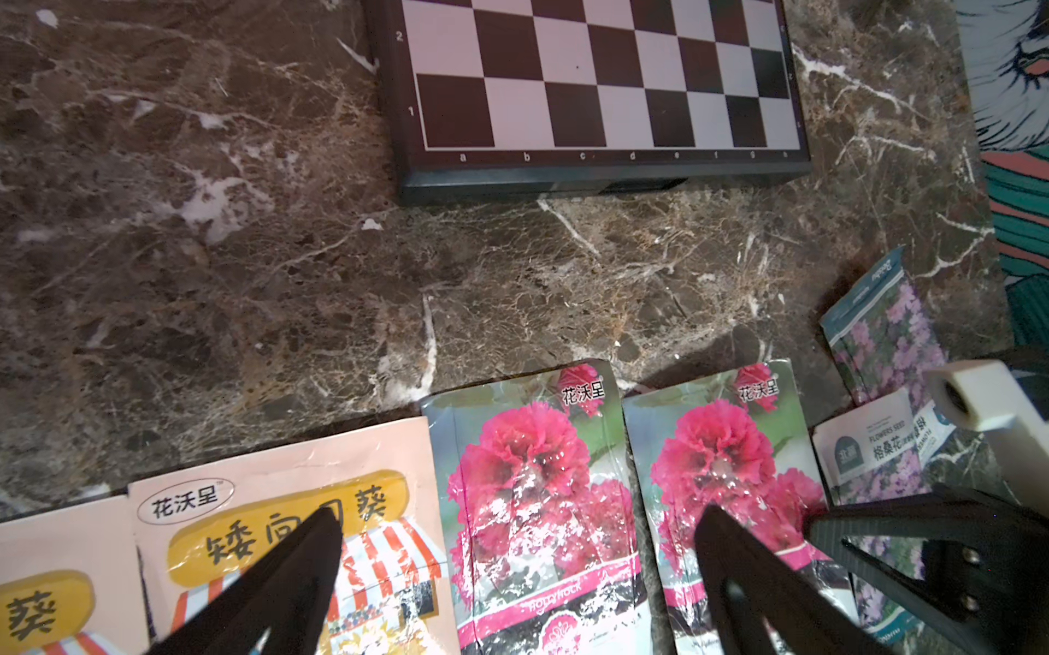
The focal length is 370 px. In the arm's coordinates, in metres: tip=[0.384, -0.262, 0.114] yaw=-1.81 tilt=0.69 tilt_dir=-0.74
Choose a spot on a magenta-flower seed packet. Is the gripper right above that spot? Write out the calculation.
Magenta-flower seed packet: pixel (526, 438)
Spot straight below the gripper: (446, 452)
Offset right in the picture ~ 0.041 m
Offset up in the picture ~ 0.004 m
Picture right, in the arm's axes = (cos(yaw), sin(yaw)) = (cos(-1.81), sin(-1.81)) = (-0.237, -0.972)
Picture up, in the arm's axes = (-sin(yaw), cos(yaw)) = (0.972, -0.237)
Move = offset right * picture right + offset up * picture up = 0.041 * (-0.237, -0.972) + 0.004 * (0.972, -0.237) = (-0.006, -0.041) m
New position = tip + move = (0.384, -0.262) + (-0.006, -0.041) = (0.378, -0.303) m
Length of the move = sqrt((-0.006)**2 + (-0.041)**2) = 0.041 m
Lined up (within 0.02 m)? 0.041 >= 0.02, so no
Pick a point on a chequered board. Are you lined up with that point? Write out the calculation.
Chequered board: pixel (533, 73)
Spot straight below the gripper: (446, 452)
Offset right in the picture ~ 0.033 m
Offset up in the picture ~ 0.174 m
Picture right, in the arm's axes = (cos(yaw), sin(yaw)) = (cos(-1.81), sin(-1.81)) = (-0.237, -0.972)
Picture up, in the arm's axes = (-sin(yaw), cos(yaw)) = (0.972, -0.237)
Move = offset right * picture right + offset up * picture up = 0.033 * (-0.237, -0.972) + 0.174 * (0.972, -0.237) = (0.161, -0.073) m
New position = tip + move = (0.384, -0.262) + (0.161, -0.073) = (0.545, -0.335) m
Length of the move = sqrt(0.161**2 + (-0.073)**2) = 0.177 m
Lined up (within 0.02 m)? 0.177 >= 0.02, so no
